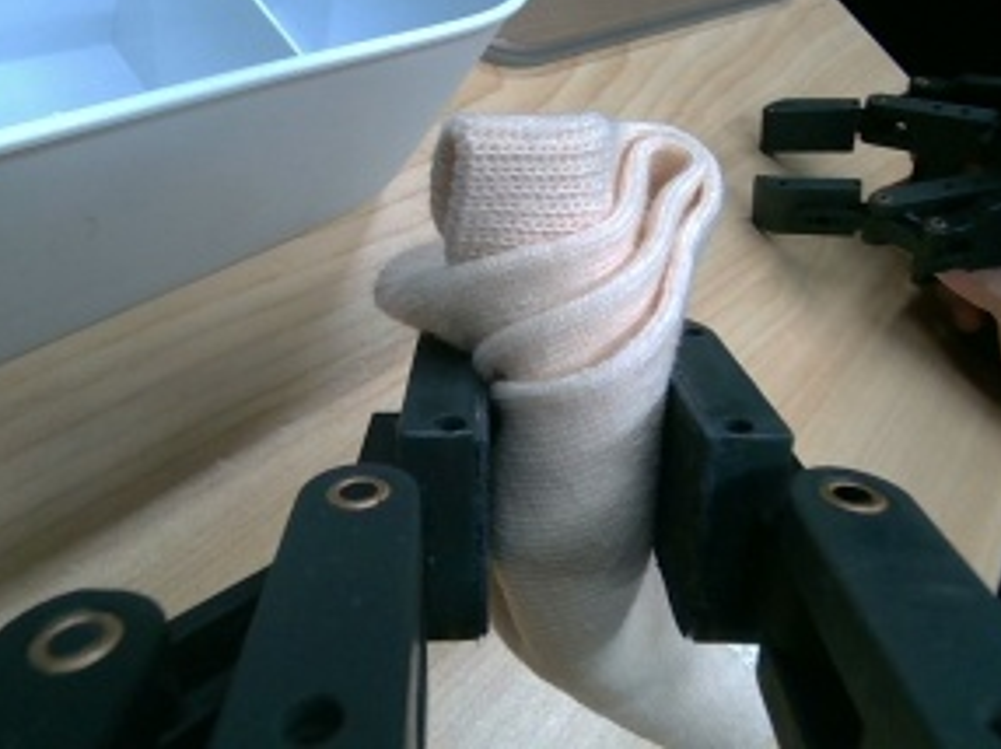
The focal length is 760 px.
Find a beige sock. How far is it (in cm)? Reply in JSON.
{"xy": [572, 197], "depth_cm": 8.3}
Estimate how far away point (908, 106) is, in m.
0.316
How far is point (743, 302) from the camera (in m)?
0.285
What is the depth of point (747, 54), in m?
0.387
